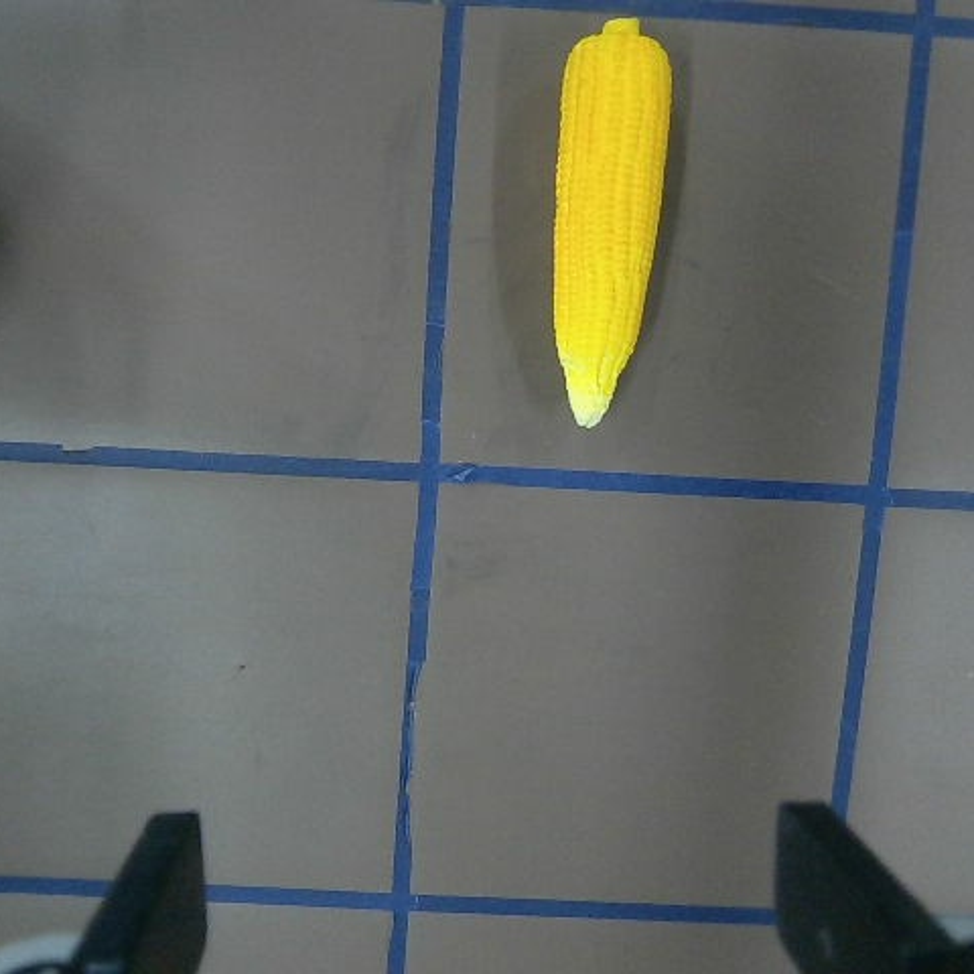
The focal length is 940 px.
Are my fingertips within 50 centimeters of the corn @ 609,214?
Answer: Yep
